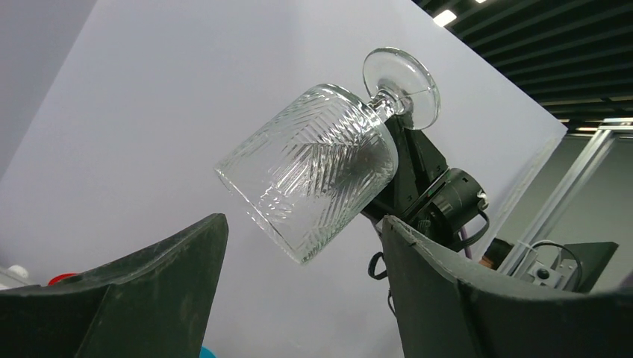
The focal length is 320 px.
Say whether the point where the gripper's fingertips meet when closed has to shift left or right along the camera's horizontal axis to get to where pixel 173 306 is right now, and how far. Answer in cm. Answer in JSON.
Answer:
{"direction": "left", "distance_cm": 3.6}

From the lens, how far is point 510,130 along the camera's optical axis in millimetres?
769

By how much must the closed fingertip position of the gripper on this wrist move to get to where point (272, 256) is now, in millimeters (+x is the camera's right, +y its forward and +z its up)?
(-89, 579, -150)

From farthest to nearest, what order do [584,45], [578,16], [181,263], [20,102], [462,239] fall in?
1. [584,45]
2. [578,16]
3. [20,102]
4. [462,239]
5. [181,263]

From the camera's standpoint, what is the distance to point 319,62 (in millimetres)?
683

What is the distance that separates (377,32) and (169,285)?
2.341 feet

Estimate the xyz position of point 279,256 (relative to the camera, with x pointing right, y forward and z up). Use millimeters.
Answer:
(-79, 731, -167)

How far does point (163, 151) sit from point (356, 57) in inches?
17.91

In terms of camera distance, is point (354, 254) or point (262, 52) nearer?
point (262, 52)

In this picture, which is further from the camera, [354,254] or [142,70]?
[354,254]

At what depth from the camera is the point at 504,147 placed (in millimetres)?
774

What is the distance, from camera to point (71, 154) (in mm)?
657

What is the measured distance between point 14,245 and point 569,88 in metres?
3.806

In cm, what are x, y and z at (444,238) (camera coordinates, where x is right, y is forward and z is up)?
(13.8, 34.2, -5.9)

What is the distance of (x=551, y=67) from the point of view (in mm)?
2740

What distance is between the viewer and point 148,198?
2.250 ft

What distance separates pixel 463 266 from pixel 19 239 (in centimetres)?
89.0

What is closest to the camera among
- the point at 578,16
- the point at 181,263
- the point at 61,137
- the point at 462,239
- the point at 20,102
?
the point at 181,263

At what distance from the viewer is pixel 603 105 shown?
9.388ft

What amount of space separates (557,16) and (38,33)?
2.846m

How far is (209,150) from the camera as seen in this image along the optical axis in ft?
2.241

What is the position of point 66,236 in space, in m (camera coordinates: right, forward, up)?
(-0.529, 0.681, -0.113)

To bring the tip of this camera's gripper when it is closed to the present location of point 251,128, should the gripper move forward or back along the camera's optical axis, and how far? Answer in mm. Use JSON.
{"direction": "forward", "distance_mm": 536}

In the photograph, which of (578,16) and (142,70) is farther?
(578,16)

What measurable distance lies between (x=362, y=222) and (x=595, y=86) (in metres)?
3.129

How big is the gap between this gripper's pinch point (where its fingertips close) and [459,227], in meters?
0.242

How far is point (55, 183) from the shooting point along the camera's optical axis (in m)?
0.663
